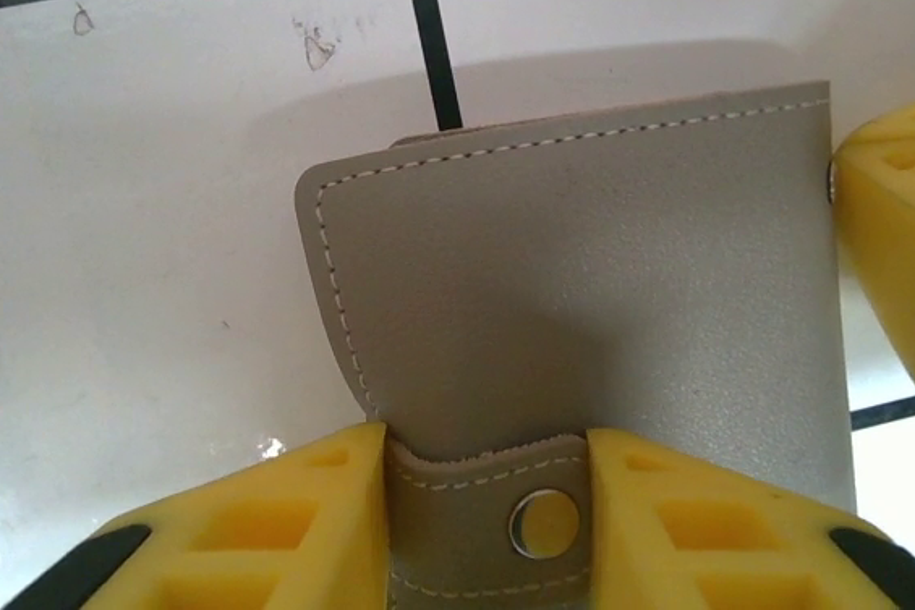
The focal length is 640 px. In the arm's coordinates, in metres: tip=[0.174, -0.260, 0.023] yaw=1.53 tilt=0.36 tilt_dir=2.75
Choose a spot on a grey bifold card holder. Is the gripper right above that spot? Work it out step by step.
Grey bifold card holder: at (538, 282)
Going straight down, the gripper lands at: (489, 458)
Error right in the picture: about 0.006 m
Error up in the picture: about 0.027 m
Picture right, in the arm's axes = (cos(yaw), sin(yaw)) = (cos(1.53), sin(1.53)) = (0.041, 0.999)
Picture up, in the arm's axes = (-sin(yaw), cos(yaw)) = (-0.999, 0.041)
Move = error right * picture right + error up * picture up = 0.006 * (0.041, 0.999) + 0.027 * (-0.999, 0.041) = (-0.027, 0.007) m
New position = tip + move = (0.174, -0.260) + (-0.027, 0.007) = (0.147, -0.253) m
Distance to move = sqrt((-0.027)^2 + 0.007^2) = 0.028 m
Lined up (within 0.02 m)? 0.028 >= 0.02, so no
